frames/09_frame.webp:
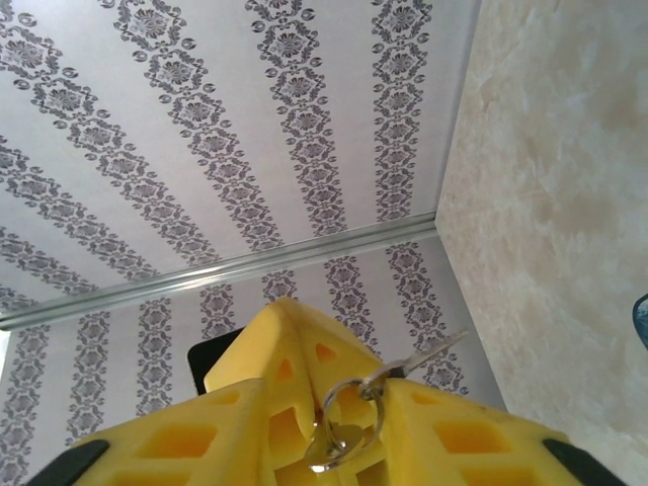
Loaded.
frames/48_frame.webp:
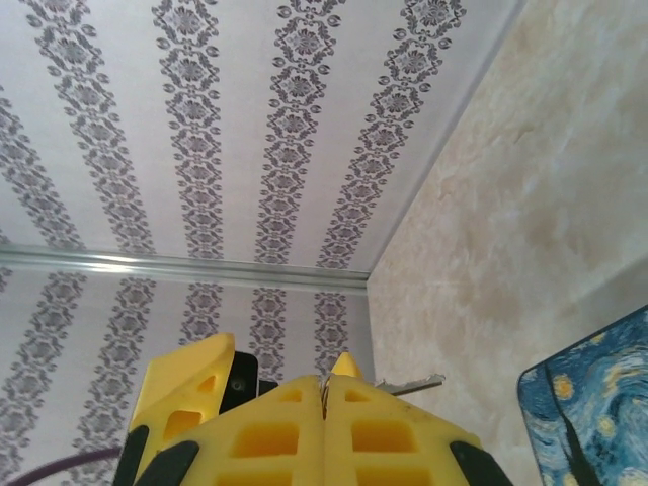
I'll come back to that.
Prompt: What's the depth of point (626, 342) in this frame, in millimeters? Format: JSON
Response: {"value_mm": 174}

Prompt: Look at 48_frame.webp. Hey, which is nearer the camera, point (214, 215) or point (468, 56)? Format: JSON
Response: {"value": "point (468, 56)"}

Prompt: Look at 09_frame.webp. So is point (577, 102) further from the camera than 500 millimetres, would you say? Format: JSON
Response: {"value": false}

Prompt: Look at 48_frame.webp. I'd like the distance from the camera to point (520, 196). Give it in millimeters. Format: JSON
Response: {"value_mm": 370}

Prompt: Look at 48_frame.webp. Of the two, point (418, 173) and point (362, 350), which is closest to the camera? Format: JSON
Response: {"value": "point (418, 173)"}

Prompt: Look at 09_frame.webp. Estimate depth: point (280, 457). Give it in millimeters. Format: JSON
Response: {"value_mm": 98}

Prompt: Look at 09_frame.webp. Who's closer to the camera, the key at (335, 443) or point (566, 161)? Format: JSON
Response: {"value": "key at (335, 443)"}

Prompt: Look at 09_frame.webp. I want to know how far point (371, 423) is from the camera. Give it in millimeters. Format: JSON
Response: {"value_mm": 108}

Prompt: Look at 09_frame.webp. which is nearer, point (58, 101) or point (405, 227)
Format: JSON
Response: {"value": "point (58, 101)"}

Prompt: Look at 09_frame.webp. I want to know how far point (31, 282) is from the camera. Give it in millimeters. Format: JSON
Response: {"value_mm": 788}

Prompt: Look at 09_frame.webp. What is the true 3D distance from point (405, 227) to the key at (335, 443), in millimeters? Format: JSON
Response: {"value_mm": 762}

